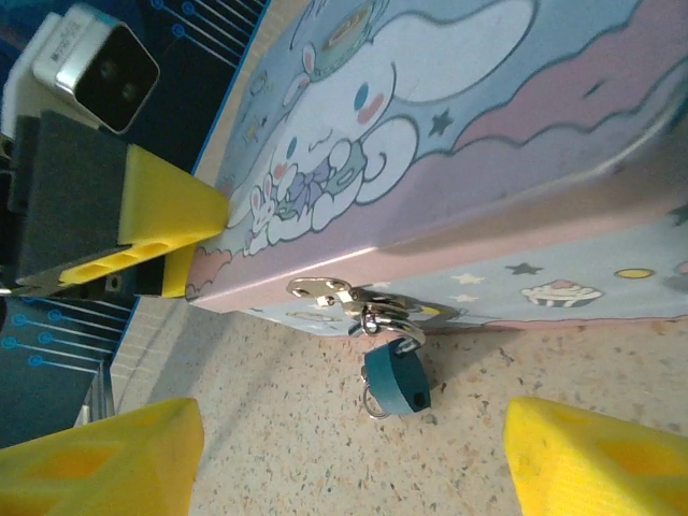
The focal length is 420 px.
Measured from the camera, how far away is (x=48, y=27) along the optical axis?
0.609 feet

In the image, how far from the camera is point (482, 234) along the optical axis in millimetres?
70

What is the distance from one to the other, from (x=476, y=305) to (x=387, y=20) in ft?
0.256

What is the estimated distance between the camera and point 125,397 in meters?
0.485

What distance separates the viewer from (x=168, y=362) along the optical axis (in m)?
0.403

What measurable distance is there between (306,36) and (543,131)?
127 mm

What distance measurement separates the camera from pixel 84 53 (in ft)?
0.603

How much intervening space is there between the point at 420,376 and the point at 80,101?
0.188 metres

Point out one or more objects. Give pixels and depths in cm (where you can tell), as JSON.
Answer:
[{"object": "metal hasp", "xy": [328, 289], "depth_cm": 11.4}, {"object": "small ring", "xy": [373, 405]}]

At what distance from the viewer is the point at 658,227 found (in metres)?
0.061

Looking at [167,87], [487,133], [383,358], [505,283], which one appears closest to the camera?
[487,133]

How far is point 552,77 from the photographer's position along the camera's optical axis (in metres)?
0.062

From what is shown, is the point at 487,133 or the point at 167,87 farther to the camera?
the point at 167,87

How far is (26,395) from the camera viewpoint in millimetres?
623

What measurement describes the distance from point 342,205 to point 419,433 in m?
0.095

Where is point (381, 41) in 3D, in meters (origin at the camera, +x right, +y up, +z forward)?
(0.009, 0.057, 0.107)

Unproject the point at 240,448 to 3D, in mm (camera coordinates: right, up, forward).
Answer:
(-61, -108, 242)
